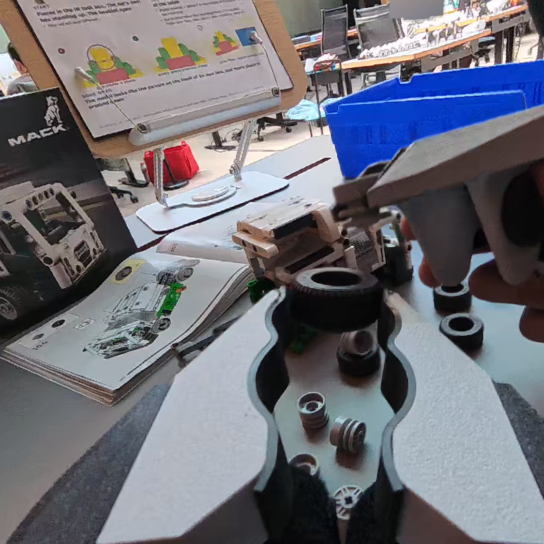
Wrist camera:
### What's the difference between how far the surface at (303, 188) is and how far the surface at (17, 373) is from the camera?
28.5 cm

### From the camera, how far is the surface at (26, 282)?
46.3 cm

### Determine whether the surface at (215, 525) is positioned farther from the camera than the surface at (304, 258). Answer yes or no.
no

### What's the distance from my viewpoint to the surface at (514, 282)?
14.7 cm

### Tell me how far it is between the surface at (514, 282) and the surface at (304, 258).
17.4 cm

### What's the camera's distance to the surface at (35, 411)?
33.3 cm

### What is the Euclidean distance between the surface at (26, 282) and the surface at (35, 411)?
17.2 cm

